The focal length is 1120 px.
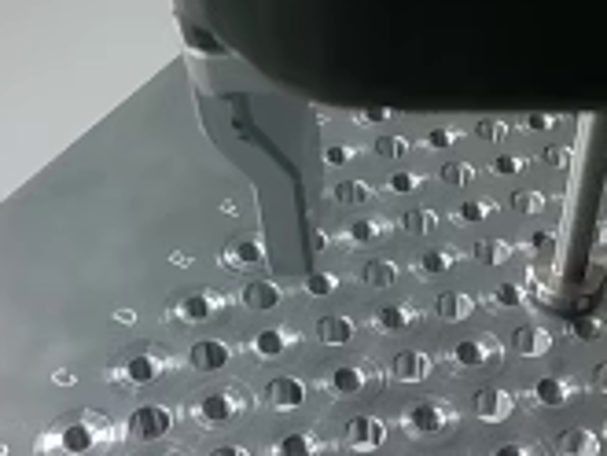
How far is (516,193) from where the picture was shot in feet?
0.94

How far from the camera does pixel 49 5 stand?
1.54 metres

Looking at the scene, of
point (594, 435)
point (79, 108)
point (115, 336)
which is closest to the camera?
point (594, 435)

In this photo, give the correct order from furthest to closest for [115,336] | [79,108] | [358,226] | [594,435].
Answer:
[79,108]
[358,226]
[115,336]
[594,435]

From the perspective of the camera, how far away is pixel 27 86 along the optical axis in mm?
1426

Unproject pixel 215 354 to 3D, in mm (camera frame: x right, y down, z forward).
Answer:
(-19, 28, 254)

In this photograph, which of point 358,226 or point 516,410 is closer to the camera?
point 516,410

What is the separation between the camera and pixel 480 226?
10.95 inches

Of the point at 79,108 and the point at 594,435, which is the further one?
the point at 79,108

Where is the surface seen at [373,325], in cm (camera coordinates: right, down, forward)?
(1.6, 2.2, 25.8)

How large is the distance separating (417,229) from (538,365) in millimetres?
49

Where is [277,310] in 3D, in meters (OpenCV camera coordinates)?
(-0.006, 0.019, 0.262)

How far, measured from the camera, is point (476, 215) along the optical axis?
0.28 meters

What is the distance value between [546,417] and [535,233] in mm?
54

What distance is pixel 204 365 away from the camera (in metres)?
0.25

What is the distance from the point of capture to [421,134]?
11.91 inches

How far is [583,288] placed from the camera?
0.26 metres

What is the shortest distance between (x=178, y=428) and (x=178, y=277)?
0.04 meters

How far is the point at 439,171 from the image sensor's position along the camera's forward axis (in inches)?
11.49

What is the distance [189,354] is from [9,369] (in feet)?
0.13

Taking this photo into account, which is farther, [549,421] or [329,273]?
[329,273]

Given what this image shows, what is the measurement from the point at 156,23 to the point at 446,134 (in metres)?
1.25
